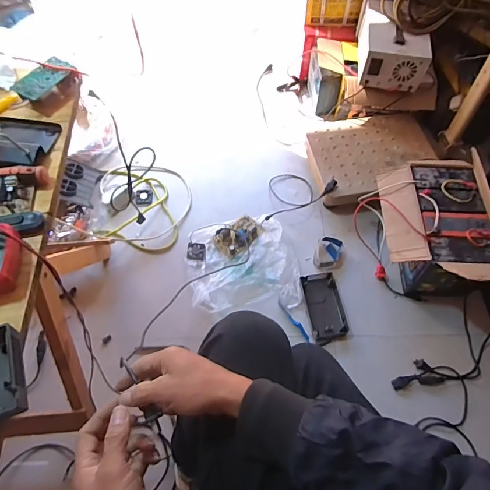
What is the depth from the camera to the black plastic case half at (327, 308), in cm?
105.9
